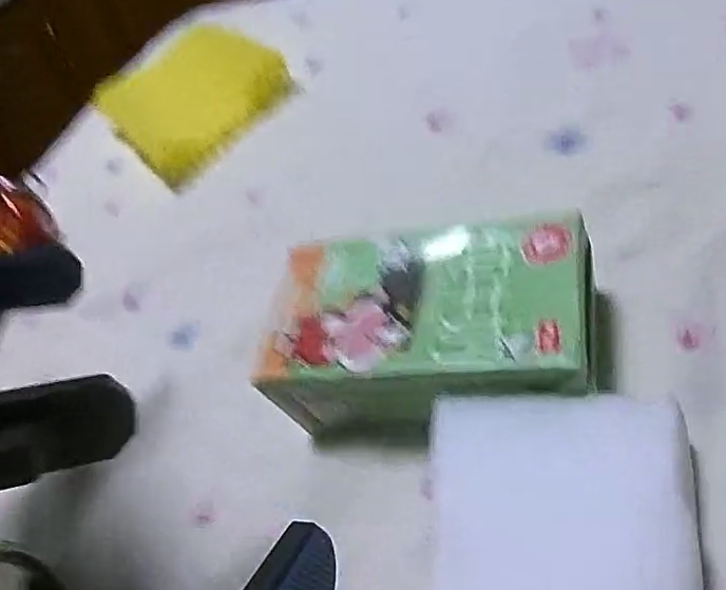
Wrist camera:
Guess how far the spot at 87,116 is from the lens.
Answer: 17.7 inches from the camera.
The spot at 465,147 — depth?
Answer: Maybe 9.4 inches.
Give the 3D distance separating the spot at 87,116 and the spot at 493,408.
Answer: Straight line: 16.7 inches.
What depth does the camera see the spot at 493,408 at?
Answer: Looks like 5.5 inches.
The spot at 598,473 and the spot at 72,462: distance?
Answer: Roughly 4.3 inches in a straight line.
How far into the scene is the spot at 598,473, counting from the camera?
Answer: Roughly 4.8 inches.
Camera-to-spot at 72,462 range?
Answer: Close to 4.9 inches.
